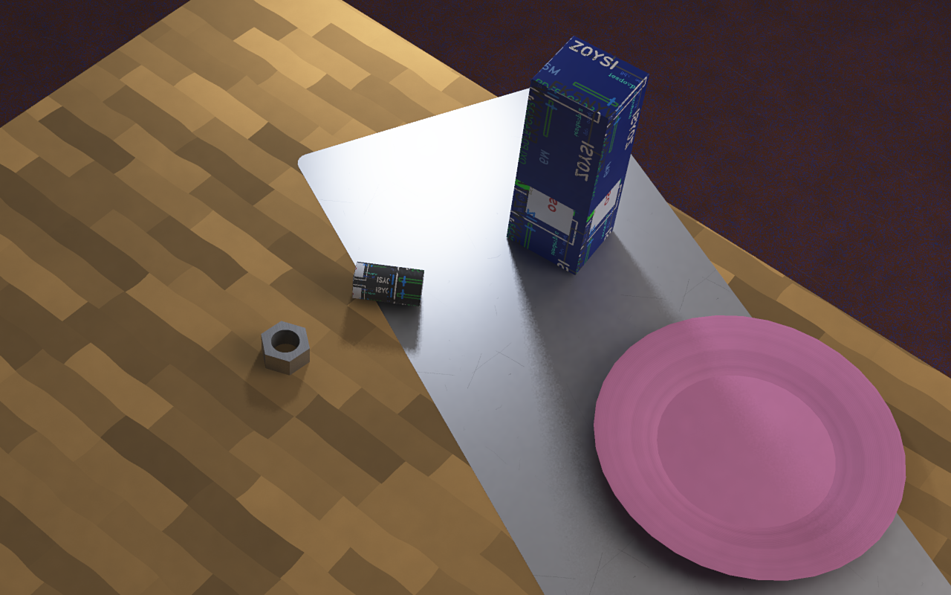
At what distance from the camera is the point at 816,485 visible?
52.72 inches

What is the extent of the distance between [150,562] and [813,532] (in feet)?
1.76

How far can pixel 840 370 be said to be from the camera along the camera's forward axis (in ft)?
4.60

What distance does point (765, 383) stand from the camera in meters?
1.40

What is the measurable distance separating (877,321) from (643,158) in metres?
0.50

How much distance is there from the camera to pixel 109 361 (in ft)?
4.46

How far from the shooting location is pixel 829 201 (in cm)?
276.9

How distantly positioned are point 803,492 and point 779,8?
1.92 meters

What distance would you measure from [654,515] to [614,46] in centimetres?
179.9

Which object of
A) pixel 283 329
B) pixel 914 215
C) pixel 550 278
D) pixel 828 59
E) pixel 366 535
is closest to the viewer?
pixel 366 535

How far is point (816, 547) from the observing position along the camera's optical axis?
129.1 centimetres

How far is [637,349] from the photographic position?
139.5cm

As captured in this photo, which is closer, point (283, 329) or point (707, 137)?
point (283, 329)

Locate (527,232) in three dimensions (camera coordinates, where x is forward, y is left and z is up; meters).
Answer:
(1.463, -0.048, 0.060)

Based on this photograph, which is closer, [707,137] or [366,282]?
[366,282]

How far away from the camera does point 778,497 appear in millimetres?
1328

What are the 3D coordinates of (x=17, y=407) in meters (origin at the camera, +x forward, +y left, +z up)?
(1.323, 0.382, -0.092)
